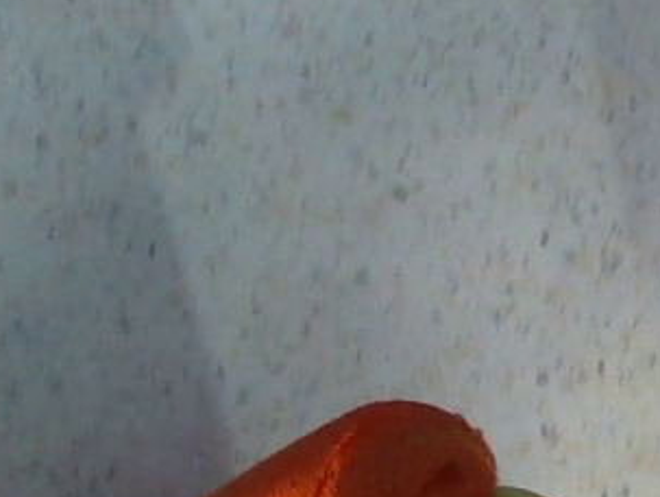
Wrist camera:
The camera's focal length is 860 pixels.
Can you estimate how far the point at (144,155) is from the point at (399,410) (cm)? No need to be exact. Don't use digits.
Seventeen centimetres
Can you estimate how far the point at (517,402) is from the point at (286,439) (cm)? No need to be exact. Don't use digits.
Six centimetres
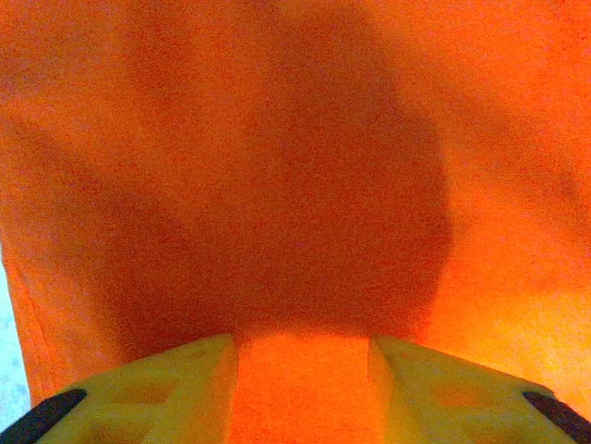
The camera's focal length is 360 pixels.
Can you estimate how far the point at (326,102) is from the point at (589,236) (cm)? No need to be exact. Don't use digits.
Seven centimetres
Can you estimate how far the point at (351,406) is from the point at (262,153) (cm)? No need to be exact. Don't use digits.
Seven centimetres
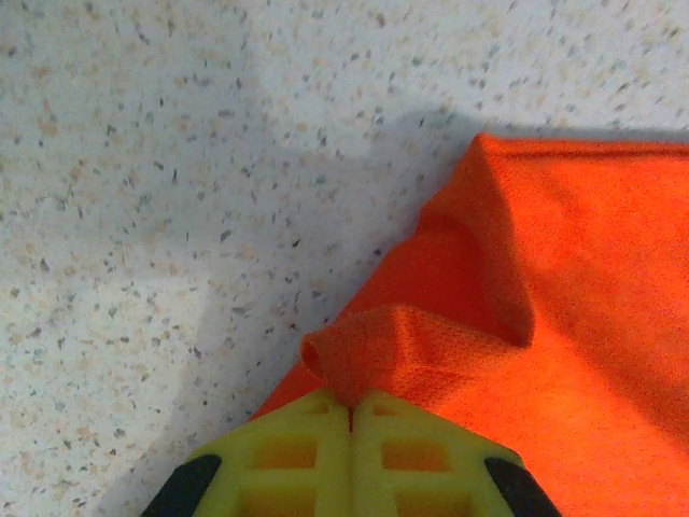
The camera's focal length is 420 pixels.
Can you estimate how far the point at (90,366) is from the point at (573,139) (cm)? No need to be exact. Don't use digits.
Nineteen centimetres
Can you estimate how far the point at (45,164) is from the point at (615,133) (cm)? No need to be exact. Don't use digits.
Twenty centimetres
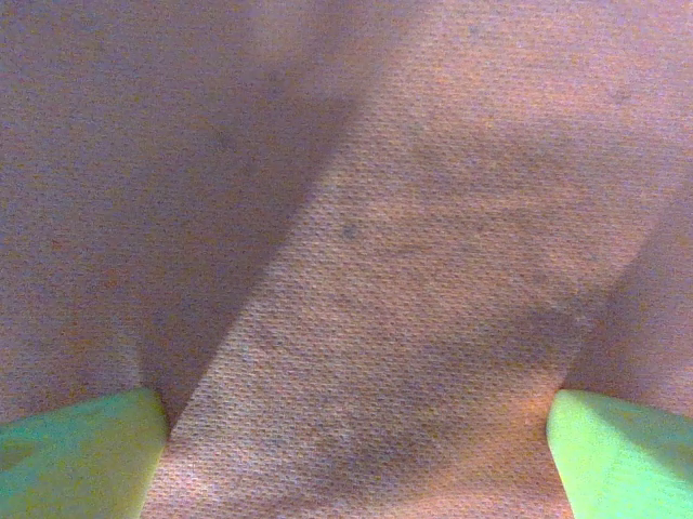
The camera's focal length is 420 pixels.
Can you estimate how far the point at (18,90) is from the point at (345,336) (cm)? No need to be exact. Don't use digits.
Nine centimetres
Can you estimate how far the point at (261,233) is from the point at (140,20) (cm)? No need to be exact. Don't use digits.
Five centimetres
